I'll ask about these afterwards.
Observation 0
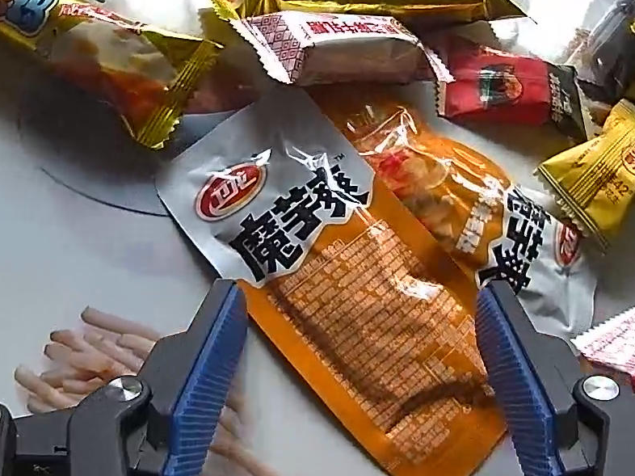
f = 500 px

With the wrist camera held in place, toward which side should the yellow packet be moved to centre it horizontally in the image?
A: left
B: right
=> B: right
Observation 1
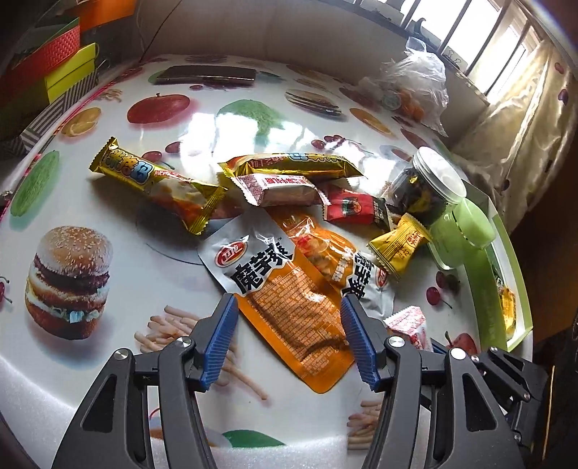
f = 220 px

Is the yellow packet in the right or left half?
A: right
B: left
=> B: left
